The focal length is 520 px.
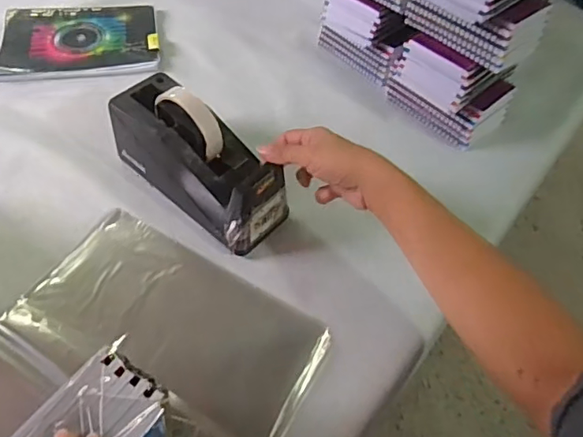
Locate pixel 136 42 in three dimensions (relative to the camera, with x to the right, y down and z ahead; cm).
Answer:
(-22.3, -25.4, 71.2)

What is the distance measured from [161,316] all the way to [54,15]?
0.51 m

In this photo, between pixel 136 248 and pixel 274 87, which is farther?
pixel 274 87

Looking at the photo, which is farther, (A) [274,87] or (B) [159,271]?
(A) [274,87]

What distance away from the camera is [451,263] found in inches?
16.65

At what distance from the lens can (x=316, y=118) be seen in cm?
66.9

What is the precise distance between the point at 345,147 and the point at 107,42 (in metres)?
0.44

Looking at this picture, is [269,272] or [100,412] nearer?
[100,412]

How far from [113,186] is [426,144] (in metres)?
0.37

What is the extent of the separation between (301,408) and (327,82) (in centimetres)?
42.8

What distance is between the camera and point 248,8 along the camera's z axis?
80.0 centimetres

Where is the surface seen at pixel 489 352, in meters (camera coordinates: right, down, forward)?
(0.141, 0.092, 0.408)

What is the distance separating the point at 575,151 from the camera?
170.2cm

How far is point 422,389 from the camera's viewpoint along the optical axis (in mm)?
1325

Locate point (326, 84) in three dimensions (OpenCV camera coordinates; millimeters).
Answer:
(47, -189, 711)

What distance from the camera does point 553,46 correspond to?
715mm

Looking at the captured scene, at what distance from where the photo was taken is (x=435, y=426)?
1271 mm

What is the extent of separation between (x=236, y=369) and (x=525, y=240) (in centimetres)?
127.7

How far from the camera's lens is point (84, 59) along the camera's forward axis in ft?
2.24

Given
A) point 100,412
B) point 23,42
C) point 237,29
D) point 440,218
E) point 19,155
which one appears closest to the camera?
point 100,412

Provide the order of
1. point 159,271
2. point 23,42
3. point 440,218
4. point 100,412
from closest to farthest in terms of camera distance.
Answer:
point 100,412, point 440,218, point 159,271, point 23,42

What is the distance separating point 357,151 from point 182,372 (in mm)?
248

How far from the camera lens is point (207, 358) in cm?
48.9
